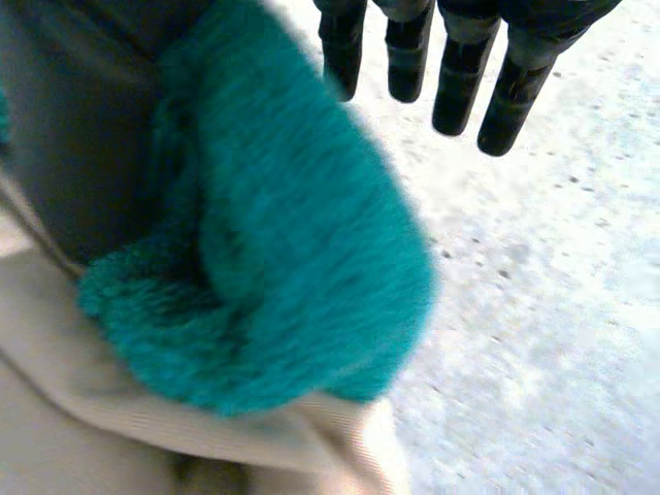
Prompt: Give me the depth of pixel (408,179). Measure in cm. Tell me briefly.
Response: The distance between the lens and pixel (408,179) is 52.4 cm.

Prompt: what's the real distance pixel (498,271) to pixel (619,237)
Measure in cm. Use a full sentence.
Response: The vector from pixel (498,271) to pixel (619,237) has a length of 14.8 cm.

Prompt: What's the depth to pixel (619,237) in cm? Use a full sentence.
Response: The distance from the camera to pixel (619,237) comes out to 49.0 cm.

Prompt: Camera distance of pixel (556,184) in cm? Tell me briefly.
Response: Pixel (556,184) sits 50.1 cm from the camera.

Prompt: Let me check the distance from pixel (585,220) to pixel (606,400). Measure in cm. Use a full sentence.
Response: Measured in 3D, the distance from pixel (585,220) to pixel (606,400) is 22.0 cm.

Prompt: Looking at this photo, what's the depth of pixel (498,271) in cm? Tell me briefly.
Response: Pixel (498,271) lies at roughly 50.7 cm from the camera.

